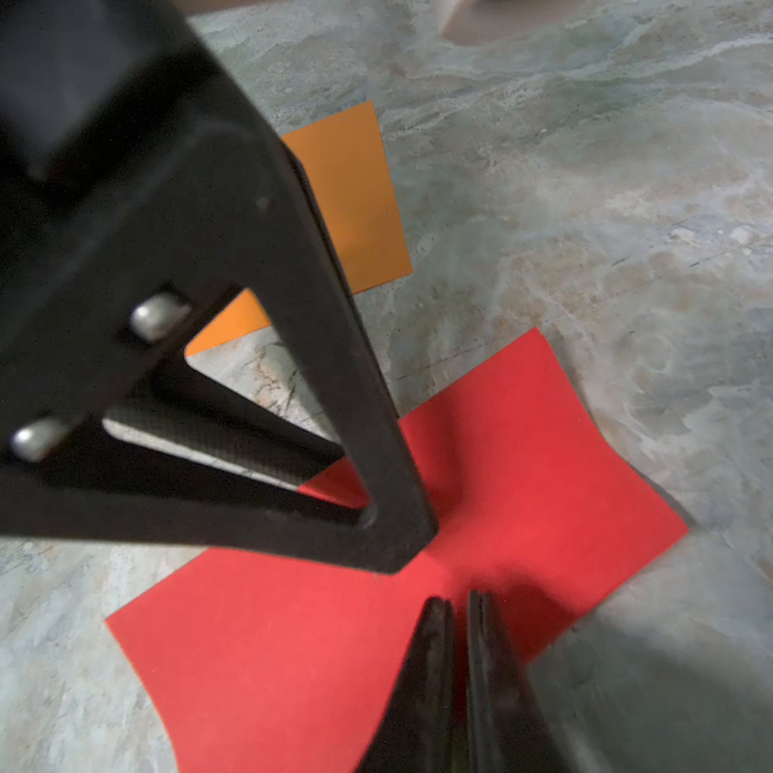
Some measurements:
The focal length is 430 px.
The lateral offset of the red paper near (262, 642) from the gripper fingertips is 0.046 m left.
